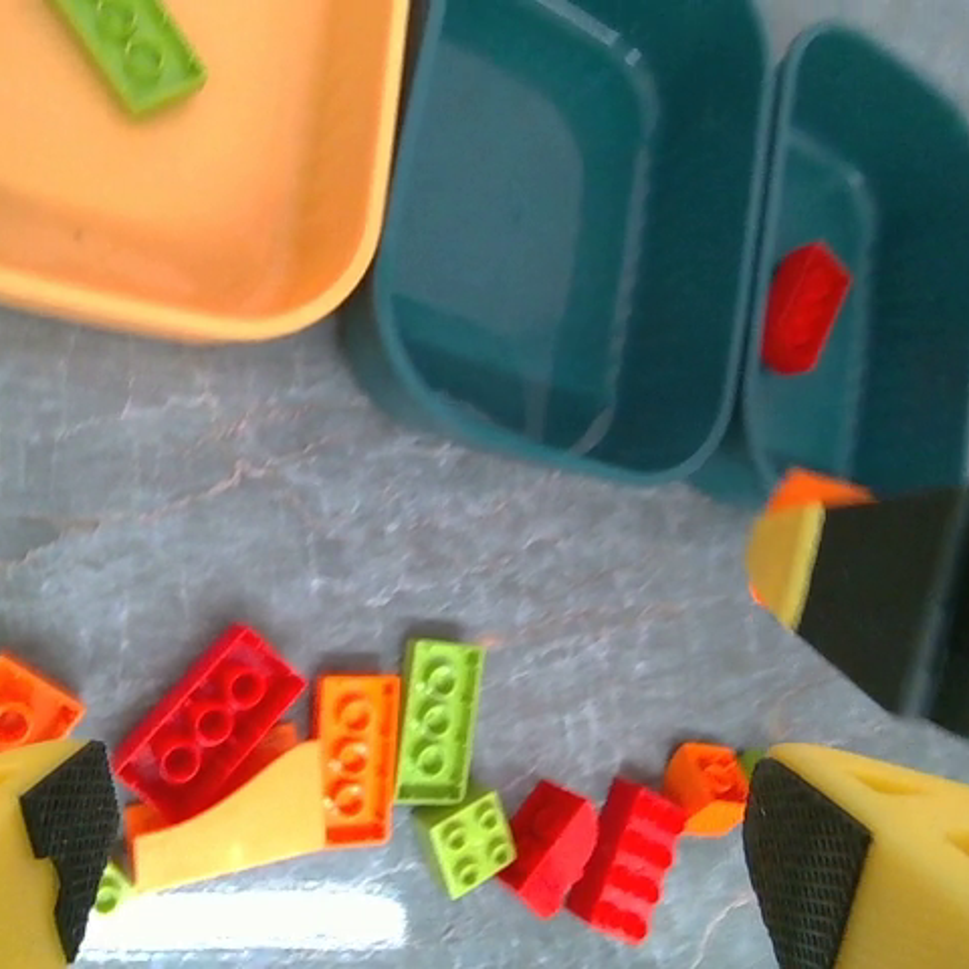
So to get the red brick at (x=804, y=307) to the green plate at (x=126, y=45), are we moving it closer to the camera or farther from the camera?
closer
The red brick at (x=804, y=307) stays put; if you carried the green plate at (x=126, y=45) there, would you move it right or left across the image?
right
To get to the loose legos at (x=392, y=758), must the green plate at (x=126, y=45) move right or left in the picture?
right
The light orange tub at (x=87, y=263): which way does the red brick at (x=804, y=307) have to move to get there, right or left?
left
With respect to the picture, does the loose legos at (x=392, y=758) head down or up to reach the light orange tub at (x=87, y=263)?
up
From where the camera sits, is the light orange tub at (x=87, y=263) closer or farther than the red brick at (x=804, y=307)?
closer
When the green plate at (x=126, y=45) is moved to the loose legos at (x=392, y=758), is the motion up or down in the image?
down
